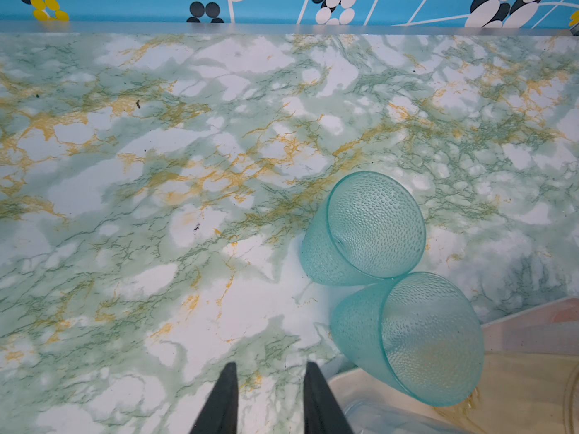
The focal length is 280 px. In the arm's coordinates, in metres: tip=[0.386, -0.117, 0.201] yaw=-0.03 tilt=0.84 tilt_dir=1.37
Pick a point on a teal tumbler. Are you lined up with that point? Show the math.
Teal tumbler: at (427, 317)
Spot straight below the gripper: (230, 347)
Error right in the image ≈ 0.126 m
Error up in the image ≈ 0.021 m
Image right, in the arm's axes = (cos(yaw), sin(yaw)) = (cos(-0.03), sin(-0.03)) = (1.000, -0.030)
Image up, in the arm's axes = (-sin(yaw), cos(yaw)) = (0.030, 1.000)
Move = error right * image right + error up * image up = 0.126 * (1.000, -0.030) + 0.021 * (0.030, 1.000) = (0.127, 0.017) m
Goal = tip + move = (0.386, -0.117) + (0.127, 0.017) = (0.513, -0.100) m
Length of the move = sqrt(0.127^2 + 0.017^2) = 0.128 m
Lined up (within 0.02 m)? 0.128 >= 0.02, so no
